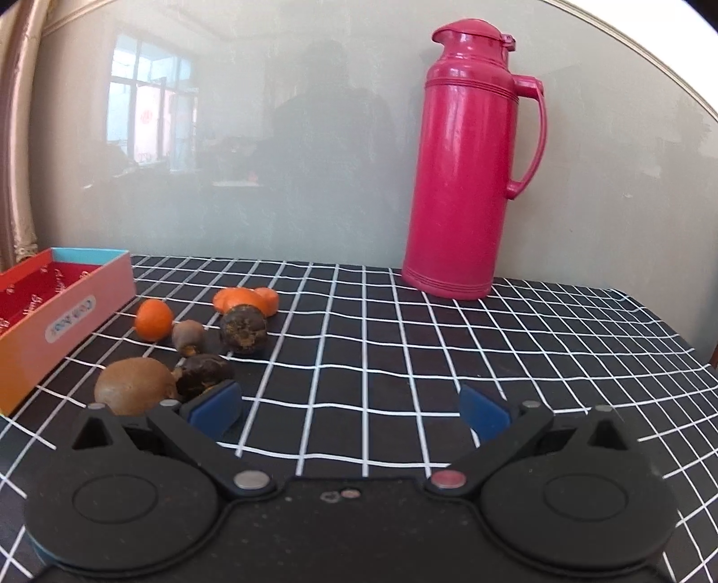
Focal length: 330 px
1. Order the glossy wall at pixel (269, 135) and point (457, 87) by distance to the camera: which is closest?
It looks like point (457, 87) is nearer.
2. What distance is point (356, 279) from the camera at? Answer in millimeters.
I'd say 457 mm.
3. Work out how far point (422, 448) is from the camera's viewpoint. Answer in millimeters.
The camera is 200 mm from point (422, 448).
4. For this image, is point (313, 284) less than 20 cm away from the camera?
no
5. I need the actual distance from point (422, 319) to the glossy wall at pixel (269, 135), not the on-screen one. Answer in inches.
14.0 in
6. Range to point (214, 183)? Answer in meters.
0.486 m or so.
